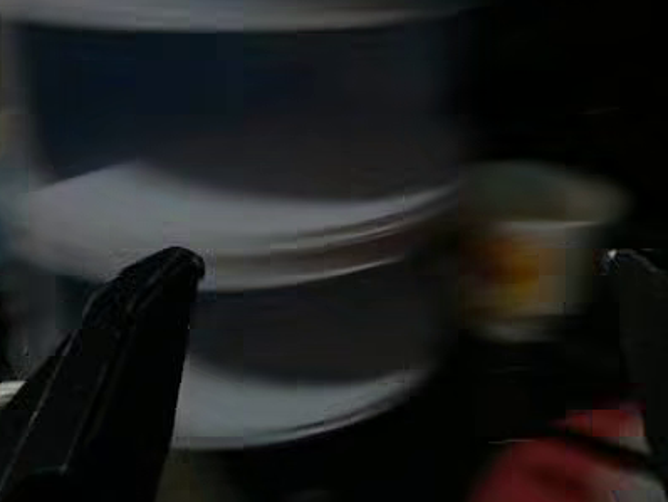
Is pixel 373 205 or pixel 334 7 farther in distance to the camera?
pixel 373 205

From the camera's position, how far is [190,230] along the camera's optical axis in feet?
0.943

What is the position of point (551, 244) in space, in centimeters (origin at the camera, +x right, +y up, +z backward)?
(11.7, 0.4, -36.4)

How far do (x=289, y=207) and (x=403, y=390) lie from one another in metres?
0.119

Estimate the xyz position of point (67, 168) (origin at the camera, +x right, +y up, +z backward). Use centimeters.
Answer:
(-12.3, 3.9, -31.8)

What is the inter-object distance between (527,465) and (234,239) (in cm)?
16.0

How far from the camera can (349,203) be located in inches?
11.83

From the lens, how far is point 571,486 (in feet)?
0.970

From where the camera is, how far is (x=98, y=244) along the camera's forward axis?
288mm

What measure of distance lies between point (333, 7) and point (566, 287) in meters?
0.214

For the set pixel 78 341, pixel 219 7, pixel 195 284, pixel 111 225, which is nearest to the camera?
pixel 78 341

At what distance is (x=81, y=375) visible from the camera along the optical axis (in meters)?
0.075

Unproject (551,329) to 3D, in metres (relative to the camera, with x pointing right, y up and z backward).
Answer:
(0.124, -0.044, -0.390)

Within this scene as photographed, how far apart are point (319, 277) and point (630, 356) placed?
19.6 centimetres

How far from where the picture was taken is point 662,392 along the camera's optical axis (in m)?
0.089

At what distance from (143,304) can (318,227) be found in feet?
0.674

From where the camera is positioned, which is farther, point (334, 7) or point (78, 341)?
point (334, 7)

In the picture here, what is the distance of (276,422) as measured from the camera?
13.01 inches

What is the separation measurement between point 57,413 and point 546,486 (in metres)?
0.266

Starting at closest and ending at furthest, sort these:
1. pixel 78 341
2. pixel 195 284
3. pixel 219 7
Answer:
1. pixel 78 341
2. pixel 195 284
3. pixel 219 7

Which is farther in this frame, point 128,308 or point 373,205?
point 373,205

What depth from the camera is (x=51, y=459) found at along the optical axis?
0.067 meters

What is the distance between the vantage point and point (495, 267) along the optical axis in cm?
37.7
